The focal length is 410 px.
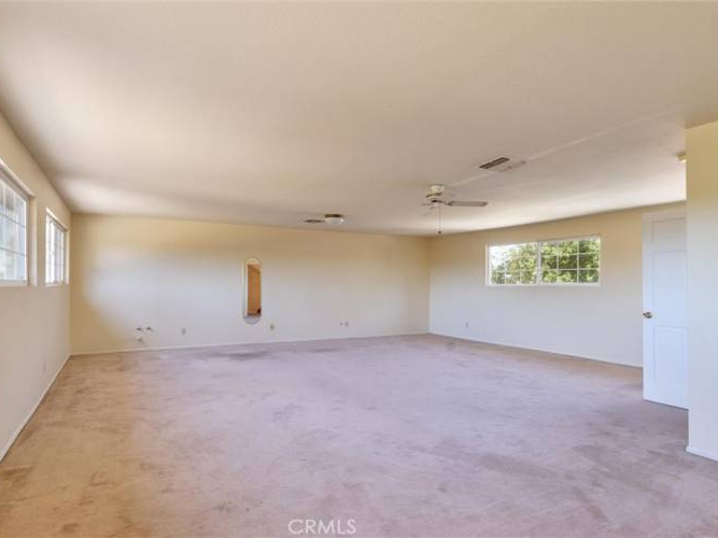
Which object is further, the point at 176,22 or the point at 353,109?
the point at 353,109

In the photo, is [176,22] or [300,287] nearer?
[176,22]

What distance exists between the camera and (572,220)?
22.9 ft

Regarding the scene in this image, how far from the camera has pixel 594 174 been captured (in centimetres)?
415

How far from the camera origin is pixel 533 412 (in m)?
3.88

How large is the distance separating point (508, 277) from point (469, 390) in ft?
13.6

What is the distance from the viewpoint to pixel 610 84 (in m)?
2.30

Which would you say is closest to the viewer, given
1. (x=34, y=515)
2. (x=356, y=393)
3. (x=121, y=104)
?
(x=34, y=515)

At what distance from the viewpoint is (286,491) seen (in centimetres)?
242

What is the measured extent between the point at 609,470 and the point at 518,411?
1256 mm

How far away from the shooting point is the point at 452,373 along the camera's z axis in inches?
219

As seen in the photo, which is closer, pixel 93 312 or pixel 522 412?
pixel 522 412

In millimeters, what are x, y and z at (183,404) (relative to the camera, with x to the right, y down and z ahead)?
(-1741, 1343, 4114)

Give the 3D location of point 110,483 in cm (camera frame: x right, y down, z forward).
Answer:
(-150, 129, 250)

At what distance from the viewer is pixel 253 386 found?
4815mm

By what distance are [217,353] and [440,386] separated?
13.1ft

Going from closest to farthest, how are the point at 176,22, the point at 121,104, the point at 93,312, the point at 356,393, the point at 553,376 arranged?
the point at 176,22 < the point at 121,104 < the point at 356,393 < the point at 553,376 < the point at 93,312

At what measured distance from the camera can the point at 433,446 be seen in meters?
3.08

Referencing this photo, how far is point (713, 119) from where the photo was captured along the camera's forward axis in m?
2.76

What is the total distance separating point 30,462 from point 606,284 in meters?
7.24

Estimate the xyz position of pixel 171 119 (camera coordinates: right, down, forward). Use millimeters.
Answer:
(-1295, -1032, 2867)

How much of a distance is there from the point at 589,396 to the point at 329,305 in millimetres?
5617

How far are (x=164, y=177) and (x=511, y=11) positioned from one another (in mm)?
3881
